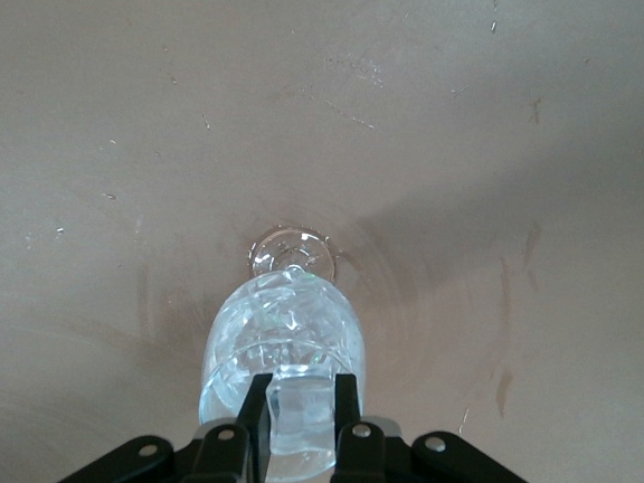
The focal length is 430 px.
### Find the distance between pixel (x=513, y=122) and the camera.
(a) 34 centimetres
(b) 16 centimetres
(a)

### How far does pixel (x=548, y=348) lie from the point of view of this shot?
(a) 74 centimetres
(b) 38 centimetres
(b)

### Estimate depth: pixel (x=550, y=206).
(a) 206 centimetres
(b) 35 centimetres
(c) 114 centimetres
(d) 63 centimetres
(b)

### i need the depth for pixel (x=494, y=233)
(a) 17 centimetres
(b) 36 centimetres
(b)

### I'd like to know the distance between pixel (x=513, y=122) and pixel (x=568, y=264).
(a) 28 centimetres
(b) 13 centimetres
(b)

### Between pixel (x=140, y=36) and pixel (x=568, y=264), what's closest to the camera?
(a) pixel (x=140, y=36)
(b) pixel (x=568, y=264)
(a)

